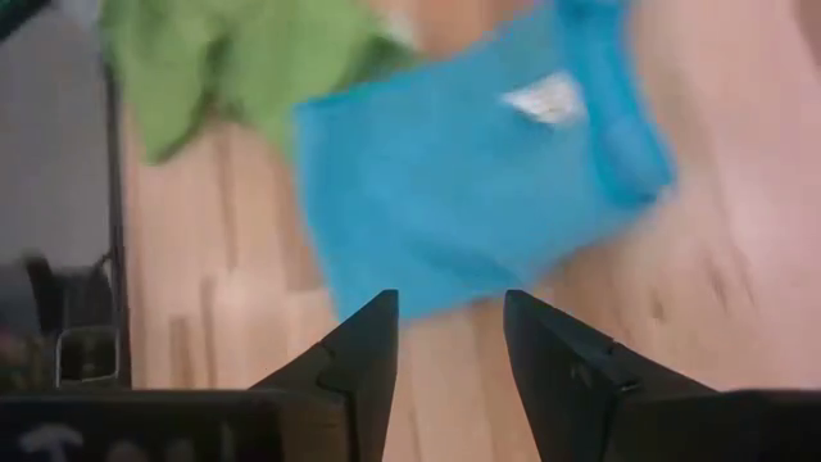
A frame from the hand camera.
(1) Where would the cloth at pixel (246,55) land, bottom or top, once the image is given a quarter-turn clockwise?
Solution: Top
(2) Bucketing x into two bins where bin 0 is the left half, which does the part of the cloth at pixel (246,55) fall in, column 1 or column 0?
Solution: Column 0
